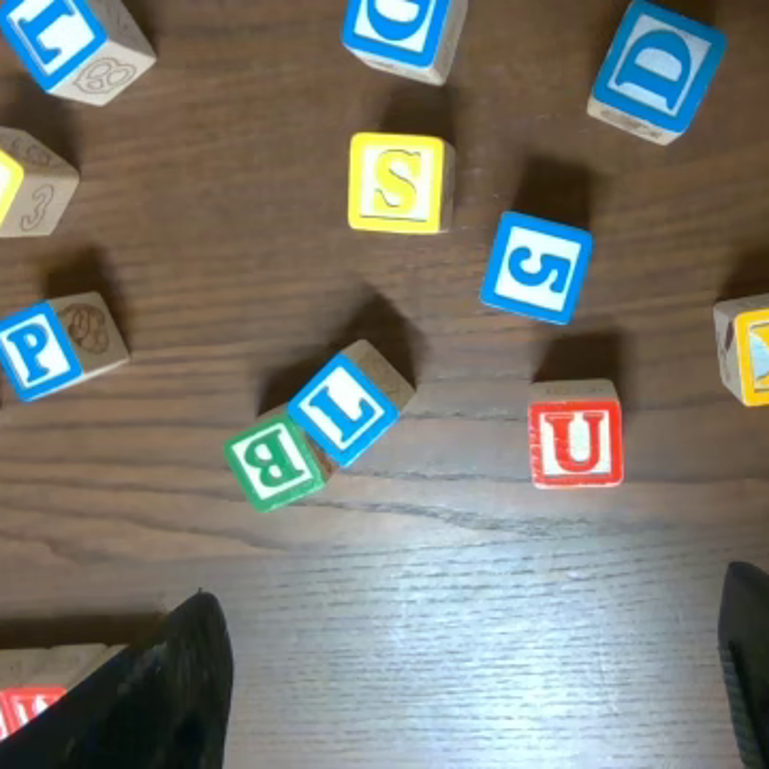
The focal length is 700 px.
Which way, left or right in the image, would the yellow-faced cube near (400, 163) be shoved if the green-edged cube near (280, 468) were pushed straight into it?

Right.

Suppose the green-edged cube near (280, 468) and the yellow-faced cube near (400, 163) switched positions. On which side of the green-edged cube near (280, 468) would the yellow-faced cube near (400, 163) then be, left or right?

Left.

